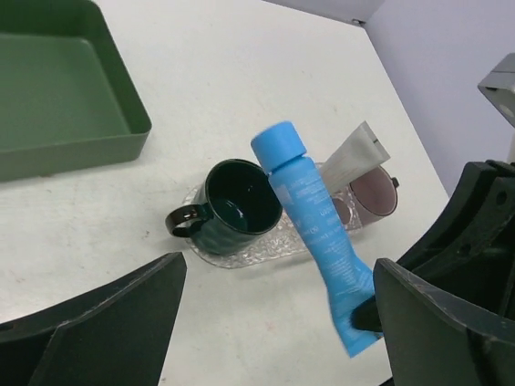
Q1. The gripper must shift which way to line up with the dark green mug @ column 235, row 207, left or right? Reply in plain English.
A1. Pretty sure it's left.

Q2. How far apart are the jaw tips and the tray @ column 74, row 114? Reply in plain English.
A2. Looks like 14.7 inches.

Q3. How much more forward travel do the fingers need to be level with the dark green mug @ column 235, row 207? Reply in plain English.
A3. Looks like 8.5 inches.

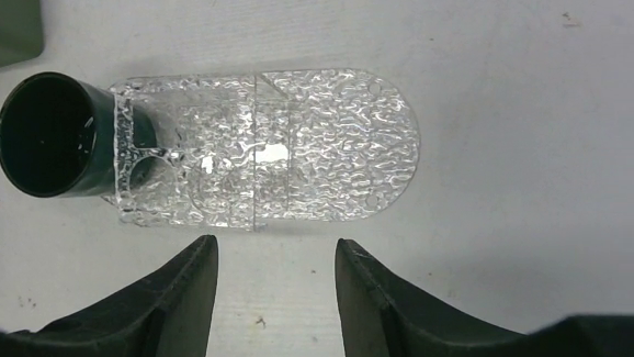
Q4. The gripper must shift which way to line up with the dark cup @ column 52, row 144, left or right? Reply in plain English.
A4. Pretty sure it's left.

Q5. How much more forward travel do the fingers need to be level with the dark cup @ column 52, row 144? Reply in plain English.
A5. Looks like 6.9 inches.

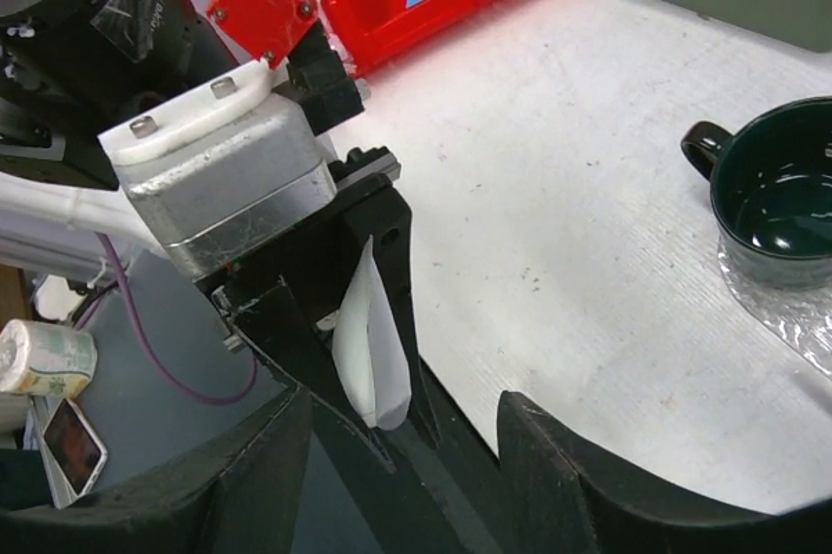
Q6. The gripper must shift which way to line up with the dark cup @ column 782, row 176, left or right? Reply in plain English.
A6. Pretty sure it's right.

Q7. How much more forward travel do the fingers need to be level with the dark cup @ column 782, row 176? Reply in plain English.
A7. Looks like 8.5 inches.

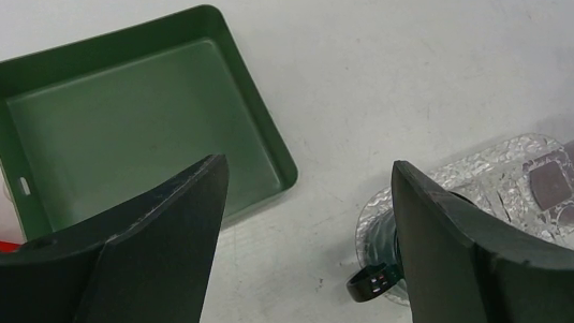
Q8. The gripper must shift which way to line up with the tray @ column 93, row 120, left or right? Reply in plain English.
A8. Pretty sure it's left.

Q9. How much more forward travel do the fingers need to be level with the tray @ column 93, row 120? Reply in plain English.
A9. Looks like 6.0 inches.

